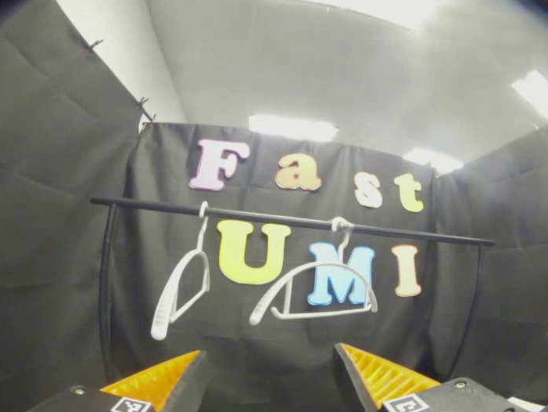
[request] What's the distance to the spot at 421,204 from the camera position (feet)? Round it. Tell me briefly.
[reply] I'd say 4 feet.
[request] How much is the distance from the spot at 96,110 to the spot at 340,168 (feet)? Round it. Tell me briefly.
[reply] Roughly 4 feet.
[request] Next: the spot at 119,169 or the spot at 384,80, which is closer to the camera? Tell me briefly.
[reply] The spot at 119,169 is in front.
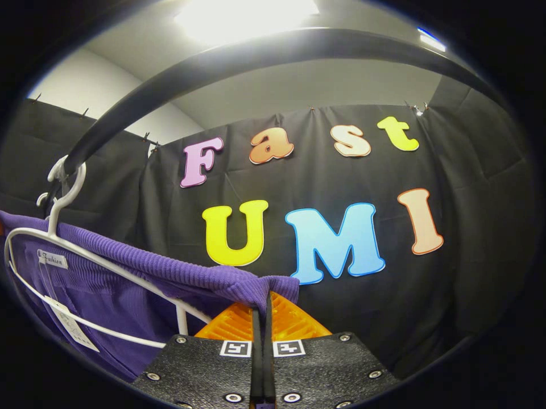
[request] What's the distance to the spot at 364,204 from the camera position (feet)? Round it. Tell me briefly.
[reply] I'd say 2 feet.
[request] How much is the distance from the spot at 364,204 to the spot at 368,270 (feet)? Round it. Tell me briefly.
[reply] Roughly 1 foot.
[request] Next: the spot at 368,270 or the spot at 176,113, which is closer to the camera? Tell me briefly.
[reply] The spot at 368,270 is in front.
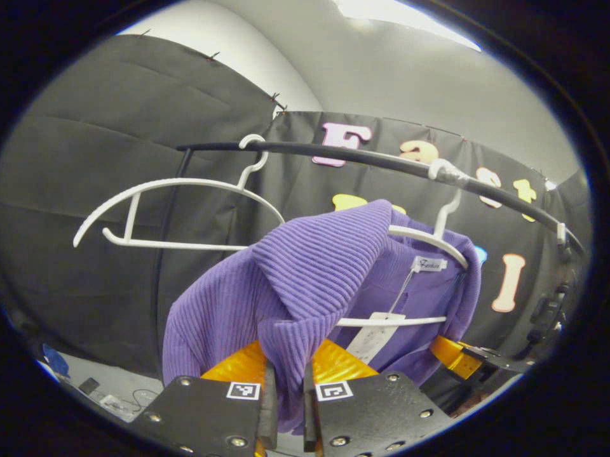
[request] What's the distance to the spot at 124,221 from the camera position (feet)? Round it. Tell me briefly.
[reply] I'd say 2 feet.
[request] How much is the distance from the spot at 333,96 to the spot at 364,145 (feet)? Round it. Tell me briefly.
[reply] Roughly 5 feet.
[request] Next: the spot at 364,145 or the spot at 180,205, which is closer to the camera? Tell me briefly.
[reply] The spot at 180,205 is in front.
